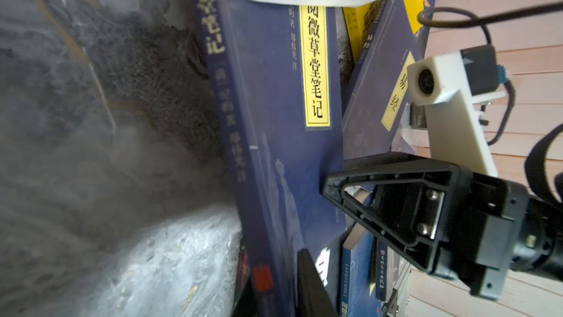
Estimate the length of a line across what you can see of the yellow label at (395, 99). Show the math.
Physical size ~ 9.2 cm
Edges: (385, 127), (413, 57)
Size in the image = sqrt((413 - 385)**2 + (127 - 57)**2) = 75 px
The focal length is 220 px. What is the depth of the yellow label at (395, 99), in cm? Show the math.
Depth = focal length * physical size / size in the image = 220 * 9.2 / 75 = 27.0 cm
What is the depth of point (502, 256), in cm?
12.2
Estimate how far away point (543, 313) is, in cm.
49.3
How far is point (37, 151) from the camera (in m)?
0.07
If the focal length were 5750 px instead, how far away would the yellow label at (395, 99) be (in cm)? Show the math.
Depth = focal length * physical size / size in the image = 5750 * 9.2 / 75 = 705.3 cm
